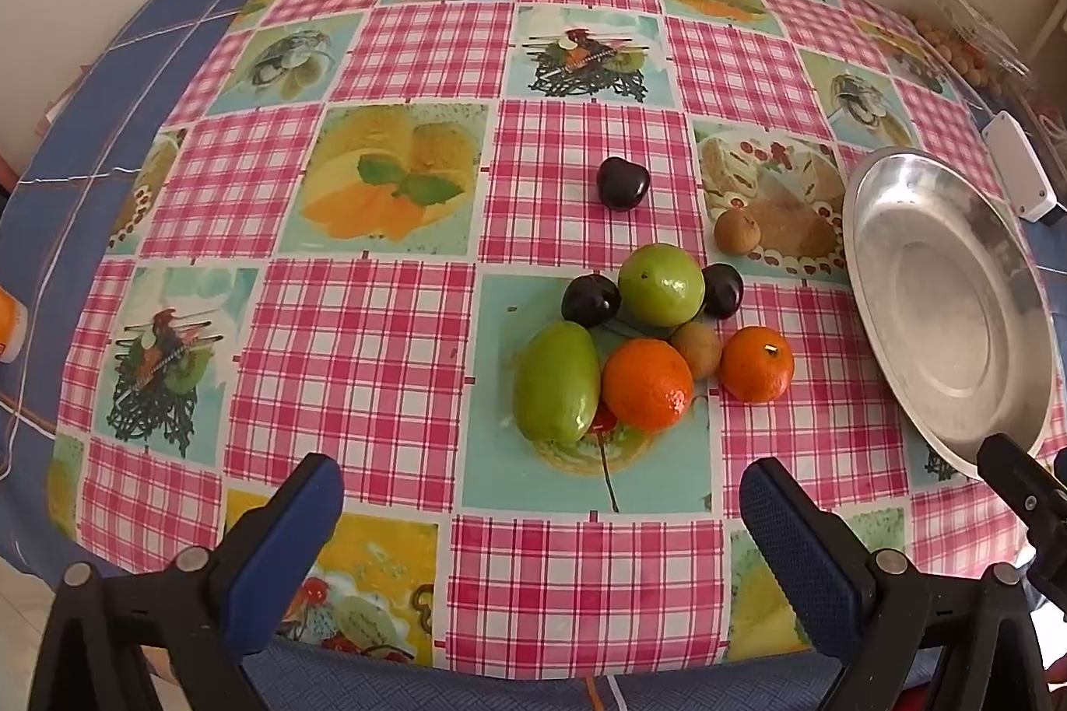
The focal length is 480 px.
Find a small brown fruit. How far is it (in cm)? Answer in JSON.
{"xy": [699, 350], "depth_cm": 20.6}
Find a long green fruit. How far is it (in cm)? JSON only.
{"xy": [557, 383], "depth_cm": 18.9}
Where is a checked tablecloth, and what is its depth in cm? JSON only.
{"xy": [343, 346], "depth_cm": 22.4}
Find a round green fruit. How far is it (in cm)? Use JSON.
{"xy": [662, 284], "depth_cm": 19.6}
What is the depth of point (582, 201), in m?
0.261
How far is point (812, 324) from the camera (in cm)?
23.6
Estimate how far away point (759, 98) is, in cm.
30.4
